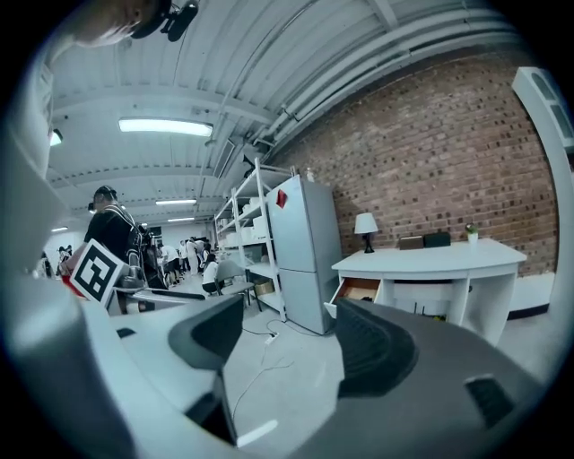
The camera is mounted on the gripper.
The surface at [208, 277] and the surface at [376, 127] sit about 3.35 metres from each other.
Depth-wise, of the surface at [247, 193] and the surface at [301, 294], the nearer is the surface at [301, 294].
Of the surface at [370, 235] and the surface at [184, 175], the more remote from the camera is the surface at [184, 175].
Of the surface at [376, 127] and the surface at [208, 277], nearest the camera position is the surface at [376, 127].
